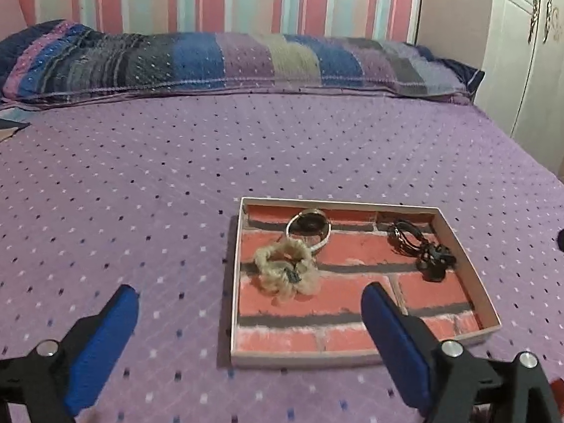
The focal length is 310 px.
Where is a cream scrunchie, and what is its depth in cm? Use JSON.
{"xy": [287, 268], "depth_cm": 35.5}
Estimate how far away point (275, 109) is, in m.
0.841
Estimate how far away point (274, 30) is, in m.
1.424
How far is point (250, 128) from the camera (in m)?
0.727
